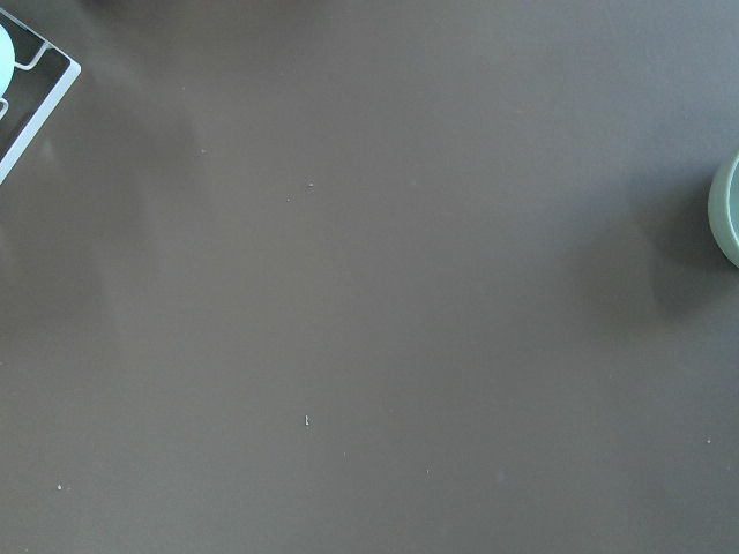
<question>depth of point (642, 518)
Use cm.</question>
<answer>roughly 45.0 cm</answer>
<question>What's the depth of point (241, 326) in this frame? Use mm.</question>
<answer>roughly 434 mm</answer>
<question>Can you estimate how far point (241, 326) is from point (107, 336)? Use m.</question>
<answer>roughly 0.107 m</answer>
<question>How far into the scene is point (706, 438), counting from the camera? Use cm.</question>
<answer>roughly 45.0 cm</answer>
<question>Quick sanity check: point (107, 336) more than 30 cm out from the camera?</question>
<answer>yes</answer>
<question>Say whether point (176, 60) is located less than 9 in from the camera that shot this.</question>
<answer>no</answer>
